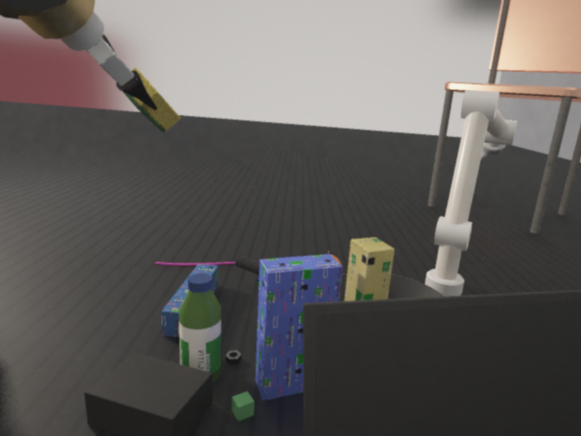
Measured from the camera, the block at pixel [243, 406] is 494 millimeters away.
The picture puts the nut at pixel [233, 357] at a depth of 597 millimeters.
In terms of distance to the camera, between the bottle at pixel [201, 326] and pixel [431, 207] the larger belongs to pixel [431, 207].
The bottle at pixel [201, 326] and the block at pixel [243, 406] are 109 millimeters apart.
Measured from the camera, the farther of pixel [545, 261] and the box at pixel [286, 317] is pixel [545, 261].
The picture puts pixel [158, 264] at a depth of 913 millimeters.
Measured in 3D, the distance from the nut at pixel [233, 357] to the box at pixel [286, 317] is 146 millimeters.
Between pixel [275, 408] and pixel [403, 290], the distance is 381 millimeters.
